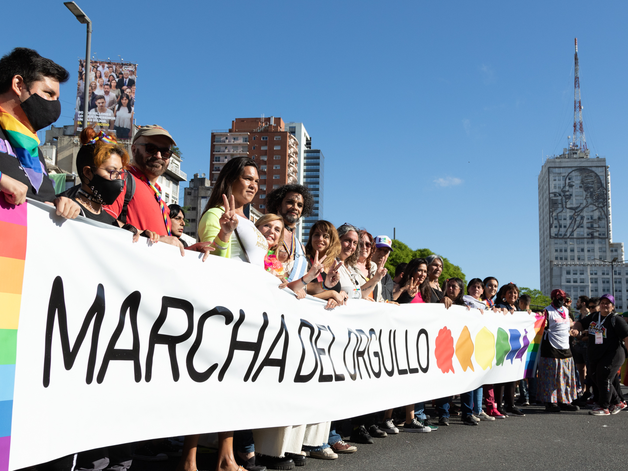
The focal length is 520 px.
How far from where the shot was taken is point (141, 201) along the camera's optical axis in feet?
10.9

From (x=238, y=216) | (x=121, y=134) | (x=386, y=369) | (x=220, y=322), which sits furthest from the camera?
(x=121, y=134)

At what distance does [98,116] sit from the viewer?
49.4 m

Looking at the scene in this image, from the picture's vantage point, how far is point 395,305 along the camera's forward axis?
16.8 feet

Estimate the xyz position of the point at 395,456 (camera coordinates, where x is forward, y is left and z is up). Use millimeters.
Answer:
(4447, -694, -1880)

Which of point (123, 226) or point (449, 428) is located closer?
point (123, 226)

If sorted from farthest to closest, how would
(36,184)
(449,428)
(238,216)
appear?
(449,428), (238,216), (36,184)

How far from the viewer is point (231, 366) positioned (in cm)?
318

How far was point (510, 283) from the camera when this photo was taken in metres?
7.83

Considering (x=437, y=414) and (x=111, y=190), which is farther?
(x=437, y=414)

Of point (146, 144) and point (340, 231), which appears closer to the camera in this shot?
point (146, 144)

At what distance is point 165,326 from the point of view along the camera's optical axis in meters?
2.81

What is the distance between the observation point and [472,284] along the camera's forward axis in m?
7.33

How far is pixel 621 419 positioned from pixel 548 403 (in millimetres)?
964

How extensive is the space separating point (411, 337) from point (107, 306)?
11.3 feet

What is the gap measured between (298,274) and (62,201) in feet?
8.13

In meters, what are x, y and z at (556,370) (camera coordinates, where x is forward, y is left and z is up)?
(7.91, -3.66, -2.04)

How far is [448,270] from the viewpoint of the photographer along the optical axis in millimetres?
55215

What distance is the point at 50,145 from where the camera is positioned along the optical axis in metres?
48.2

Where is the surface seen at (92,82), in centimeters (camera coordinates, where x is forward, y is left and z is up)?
(4796, 2028, 1401)

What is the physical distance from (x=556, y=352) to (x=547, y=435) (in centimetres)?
256

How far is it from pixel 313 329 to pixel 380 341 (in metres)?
1.07

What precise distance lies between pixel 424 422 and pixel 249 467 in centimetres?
270
